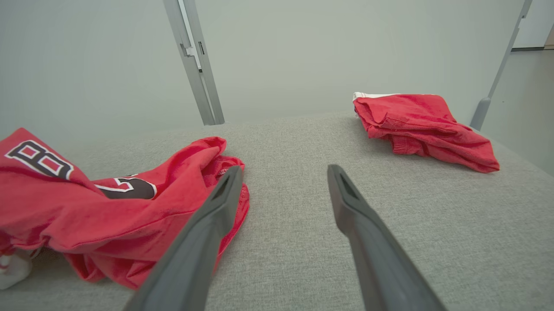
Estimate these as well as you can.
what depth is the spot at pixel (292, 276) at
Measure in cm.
17.2 centimetres

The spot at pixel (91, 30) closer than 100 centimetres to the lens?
yes

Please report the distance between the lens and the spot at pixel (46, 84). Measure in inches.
25.8 inches

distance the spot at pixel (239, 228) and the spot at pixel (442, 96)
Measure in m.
0.846 metres

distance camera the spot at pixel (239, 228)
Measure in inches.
8.3 inches

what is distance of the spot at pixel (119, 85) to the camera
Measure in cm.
67.2 centimetres

